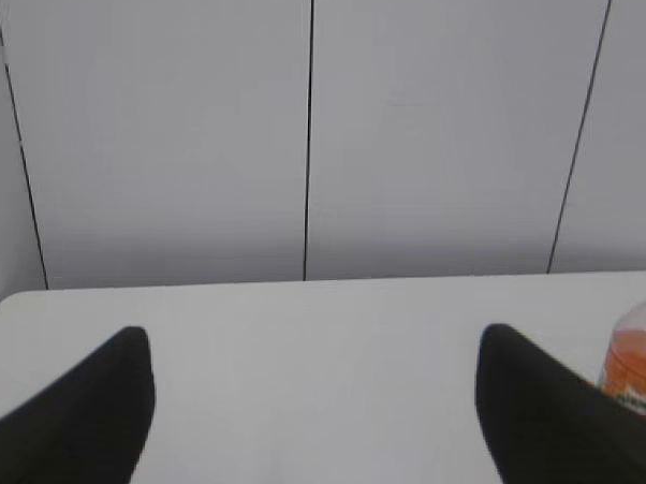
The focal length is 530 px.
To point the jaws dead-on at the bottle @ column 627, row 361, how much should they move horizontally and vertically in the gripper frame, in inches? Move the gripper 7.1 inches right and 4.4 inches down.
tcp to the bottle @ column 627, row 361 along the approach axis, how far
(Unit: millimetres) 153 millimetres.
